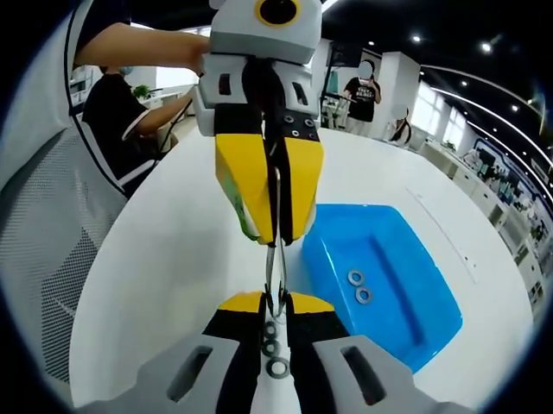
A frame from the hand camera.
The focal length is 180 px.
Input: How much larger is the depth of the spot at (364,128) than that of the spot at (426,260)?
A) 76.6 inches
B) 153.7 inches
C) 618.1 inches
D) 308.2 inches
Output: A) 76.6 inches
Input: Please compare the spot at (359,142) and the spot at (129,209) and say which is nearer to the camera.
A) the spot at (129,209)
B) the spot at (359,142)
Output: A) the spot at (129,209)
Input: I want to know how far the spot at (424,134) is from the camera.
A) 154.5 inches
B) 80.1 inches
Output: B) 80.1 inches
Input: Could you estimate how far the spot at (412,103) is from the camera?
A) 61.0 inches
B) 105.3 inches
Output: B) 105.3 inches
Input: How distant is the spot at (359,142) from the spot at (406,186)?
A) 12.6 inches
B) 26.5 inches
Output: A) 12.6 inches
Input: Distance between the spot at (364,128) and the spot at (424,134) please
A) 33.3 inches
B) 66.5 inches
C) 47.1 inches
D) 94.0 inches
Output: C) 47.1 inches
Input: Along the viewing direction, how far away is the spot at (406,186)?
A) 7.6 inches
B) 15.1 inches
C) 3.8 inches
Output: B) 15.1 inches
